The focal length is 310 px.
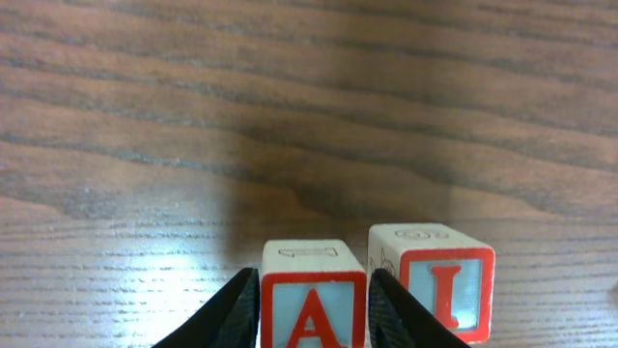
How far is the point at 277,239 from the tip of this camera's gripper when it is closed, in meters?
0.024

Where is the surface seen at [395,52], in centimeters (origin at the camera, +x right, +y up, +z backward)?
(3.1, 4.4, -11.4)

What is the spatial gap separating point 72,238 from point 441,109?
0.455ft

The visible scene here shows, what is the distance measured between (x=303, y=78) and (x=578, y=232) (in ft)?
0.426

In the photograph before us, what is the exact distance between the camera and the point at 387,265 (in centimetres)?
9.9

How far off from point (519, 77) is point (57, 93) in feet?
0.542

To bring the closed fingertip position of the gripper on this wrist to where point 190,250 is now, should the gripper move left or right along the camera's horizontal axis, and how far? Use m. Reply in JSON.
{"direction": "left", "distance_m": 0.042}

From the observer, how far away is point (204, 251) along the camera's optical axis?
111mm

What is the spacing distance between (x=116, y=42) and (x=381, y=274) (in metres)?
0.111

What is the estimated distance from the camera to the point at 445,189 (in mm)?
121

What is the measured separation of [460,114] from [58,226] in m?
0.148

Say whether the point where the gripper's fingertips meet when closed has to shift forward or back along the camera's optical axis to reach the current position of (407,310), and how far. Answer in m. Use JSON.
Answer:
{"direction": "back", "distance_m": 0.028}

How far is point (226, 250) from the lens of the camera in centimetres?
11.2

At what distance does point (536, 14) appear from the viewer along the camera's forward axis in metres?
0.119

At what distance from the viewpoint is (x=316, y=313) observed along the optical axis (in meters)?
0.082

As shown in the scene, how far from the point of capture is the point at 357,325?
0.084 metres

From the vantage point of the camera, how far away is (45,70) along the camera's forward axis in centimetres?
10.0

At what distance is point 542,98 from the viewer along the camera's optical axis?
0.122 metres

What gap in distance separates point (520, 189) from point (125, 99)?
5.95 inches

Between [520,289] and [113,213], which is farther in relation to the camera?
[520,289]

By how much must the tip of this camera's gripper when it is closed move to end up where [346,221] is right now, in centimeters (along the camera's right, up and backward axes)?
(1.4, 1.6, -2.2)

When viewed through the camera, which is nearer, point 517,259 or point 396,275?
point 396,275

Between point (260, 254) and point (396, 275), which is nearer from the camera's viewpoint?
point (396, 275)

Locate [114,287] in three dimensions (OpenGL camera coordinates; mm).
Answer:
(-69, -40, -109)

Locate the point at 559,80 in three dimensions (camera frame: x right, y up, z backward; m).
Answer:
(0.098, 0.037, -0.123)
